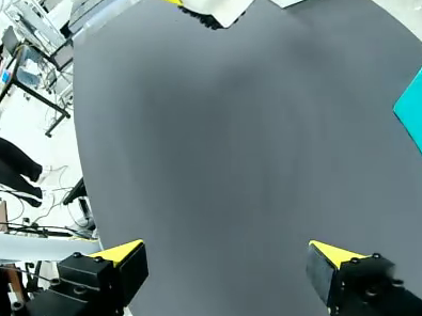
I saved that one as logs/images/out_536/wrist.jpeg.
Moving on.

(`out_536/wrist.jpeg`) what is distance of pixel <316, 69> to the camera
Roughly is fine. It's roughly 414 millimetres from the lens.
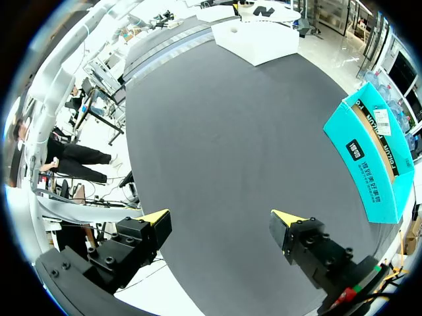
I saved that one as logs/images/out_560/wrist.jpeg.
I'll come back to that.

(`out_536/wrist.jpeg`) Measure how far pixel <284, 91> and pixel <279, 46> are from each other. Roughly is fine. ~131 millimetres
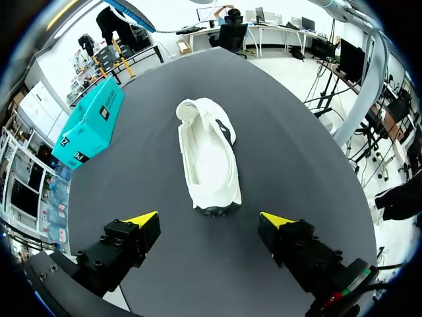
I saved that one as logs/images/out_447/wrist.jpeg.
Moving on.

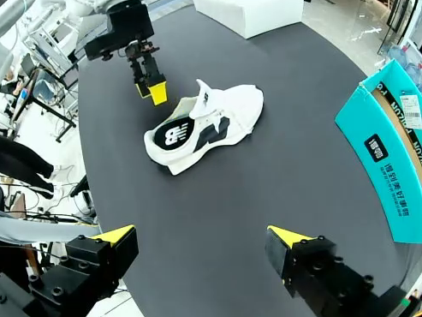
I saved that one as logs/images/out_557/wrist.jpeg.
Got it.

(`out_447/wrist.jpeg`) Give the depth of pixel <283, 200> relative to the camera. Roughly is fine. It's about 240 millimetres away.
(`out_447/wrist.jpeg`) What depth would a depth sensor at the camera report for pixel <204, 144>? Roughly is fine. Around 242 millimetres.
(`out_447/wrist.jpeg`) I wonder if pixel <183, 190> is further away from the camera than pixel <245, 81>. No.
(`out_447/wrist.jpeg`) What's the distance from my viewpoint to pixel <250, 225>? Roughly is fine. Depth: 231 millimetres.
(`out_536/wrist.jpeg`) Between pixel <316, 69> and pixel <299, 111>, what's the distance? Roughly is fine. Roughly 115 millimetres in a straight line.
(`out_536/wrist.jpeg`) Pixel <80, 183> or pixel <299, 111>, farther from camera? I'd go with pixel <80, 183>.
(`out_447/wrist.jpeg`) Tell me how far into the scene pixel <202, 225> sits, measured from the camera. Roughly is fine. Pixel <202, 225> sits about 247 millimetres away.
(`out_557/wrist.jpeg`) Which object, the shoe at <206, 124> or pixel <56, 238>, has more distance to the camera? It would be pixel <56, 238>.
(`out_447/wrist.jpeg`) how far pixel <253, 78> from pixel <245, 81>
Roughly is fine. It's about 40 millimetres.
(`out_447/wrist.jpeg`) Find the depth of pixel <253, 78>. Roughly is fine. Roughly 452 millimetres from the viewpoint.
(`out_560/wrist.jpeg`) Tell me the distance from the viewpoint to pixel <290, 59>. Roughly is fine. Maybe 479 millimetres.
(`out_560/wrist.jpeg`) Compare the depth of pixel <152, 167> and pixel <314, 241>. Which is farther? Pixel <152, 167> is the farther one.
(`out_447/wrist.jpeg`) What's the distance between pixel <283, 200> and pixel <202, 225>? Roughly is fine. Straight line: 165 millimetres.
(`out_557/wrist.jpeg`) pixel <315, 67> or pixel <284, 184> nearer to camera Closer: pixel <284, 184>
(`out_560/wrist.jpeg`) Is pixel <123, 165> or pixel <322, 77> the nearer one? Pixel <322, 77>, it seems.
